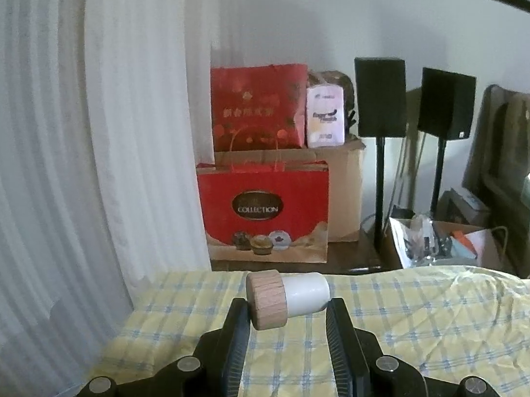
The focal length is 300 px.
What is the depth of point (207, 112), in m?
0.660
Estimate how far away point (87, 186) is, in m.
0.340
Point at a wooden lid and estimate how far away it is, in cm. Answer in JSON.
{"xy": [265, 292], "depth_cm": 11.3}
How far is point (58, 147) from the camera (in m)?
0.299
